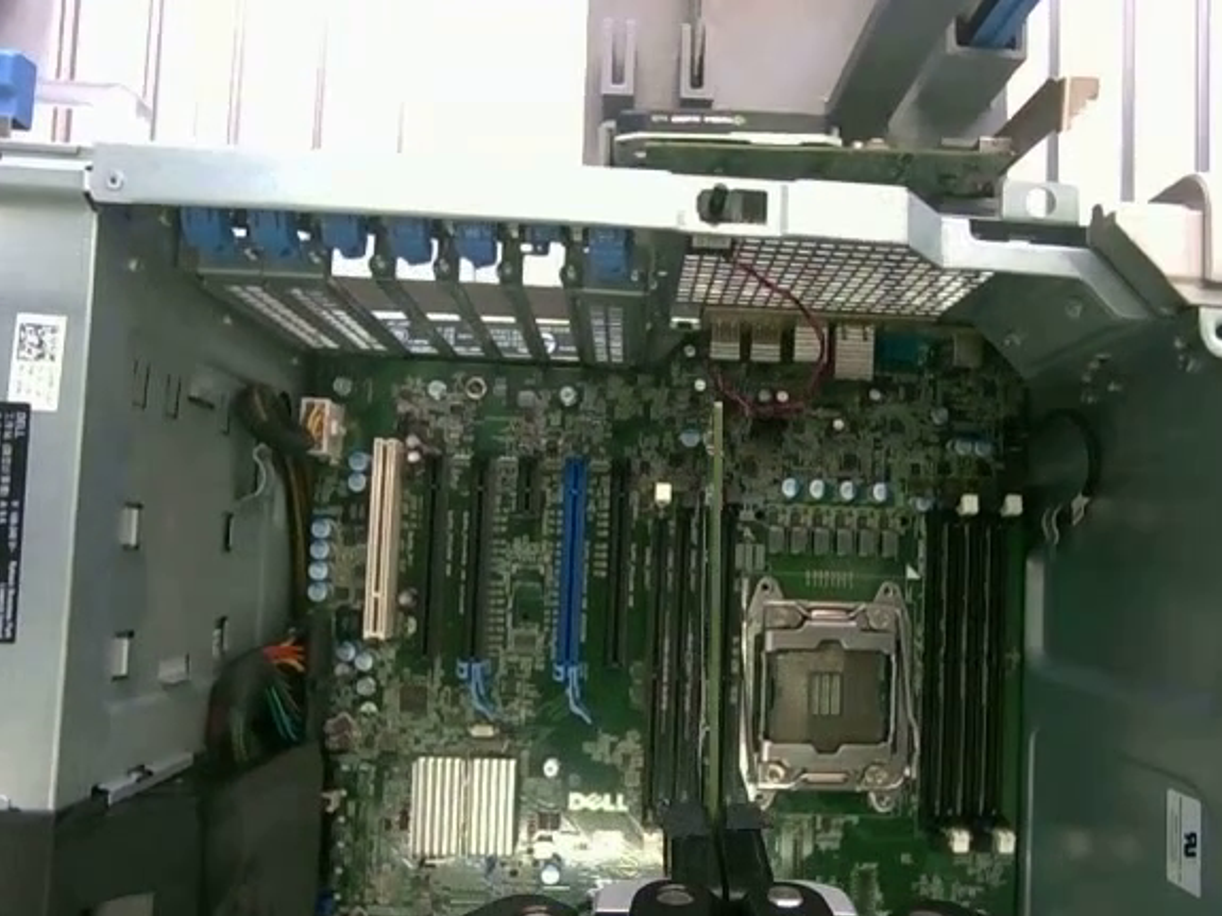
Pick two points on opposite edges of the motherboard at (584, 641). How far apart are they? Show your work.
Actual size: about 30.5 cm
Endpoints: (336, 650), (1018, 626)
Size in the image = sqrt((1018 - 336)^2 + (650 - 626)^2) = 682 px
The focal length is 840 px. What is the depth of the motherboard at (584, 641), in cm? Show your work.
Distance = focal length * actual size / size in the image = 840 * 30.5 / 682 = 37.6 cm
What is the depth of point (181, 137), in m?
0.390
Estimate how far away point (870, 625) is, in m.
0.377
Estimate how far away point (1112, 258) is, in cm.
25.2
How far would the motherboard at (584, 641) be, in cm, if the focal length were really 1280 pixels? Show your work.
Distance = focal length * actual size / size in the image = 1280 * 30.5 / 682 = 57.2 cm
